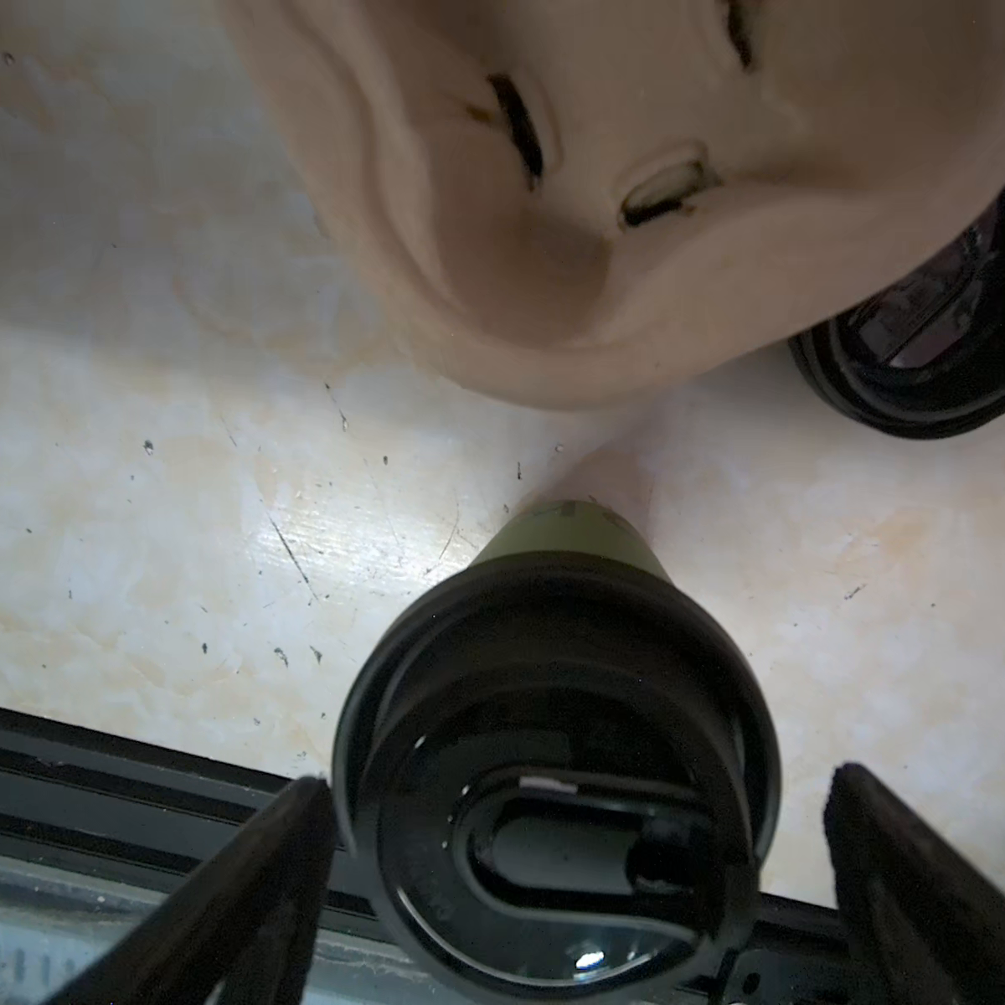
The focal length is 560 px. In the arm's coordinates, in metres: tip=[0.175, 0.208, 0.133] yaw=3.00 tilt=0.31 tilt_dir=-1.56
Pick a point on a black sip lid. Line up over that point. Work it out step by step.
Black sip lid: at (552, 783)
Spot straight below the gripper: (572, 789)
Error right in the image ≈ -0.004 m
Error up in the image ≈ 0.000 m
Image right, in the arm's axes = (cos(yaw), sin(yaw)) = (cos(3.00), sin(3.00)) = (-0.990, 0.141)
Image up, in the arm's axes = (-sin(yaw), cos(yaw)) = (-0.141, -0.990)
Move = error right × image right + error up × image up = -0.004 × (-0.990, 0.141) + 0.000 × (-0.141, -0.990) = (0.004, -0.001) m
Goal = tip + move = (0.175, 0.208) + (0.004, -0.001) = (0.179, 0.207) m
Distance to move = √(0.004² + (-0.001)²) = 0.004 m
Already lined up (within 0.02 m)? 0.004 < 0.02, so yes
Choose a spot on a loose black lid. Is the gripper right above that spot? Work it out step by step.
Loose black lid: at (998, 294)
Spot straight below the gripper: (572, 789)
Error right in the image ≈ 0.135 m
Error up in the image ≈ 0.089 m
Image right, in the arm's axes = (cos(yaw), sin(yaw)) = (cos(3.00), sin(3.00)) = (-0.990, 0.141)
Image up, in the arm's axes = (-sin(yaw), cos(yaw)) = (-0.141, -0.990)
Move = error right × image right + error up × image up = 0.135 × (-0.990, 0.141) + 0.089 × (-0.141, -0.990) = (-0.146, -0.069) m
Goal = tip + move = (0.175, 0.208) + (-0.146, -0.069) = (0.029, 0.139) m
Distance to move = √((-0.146)² + (-0.069)²) = 0.161 m
Lined up (within 0.02 m)? 0.161 ≥ 0.02, so no
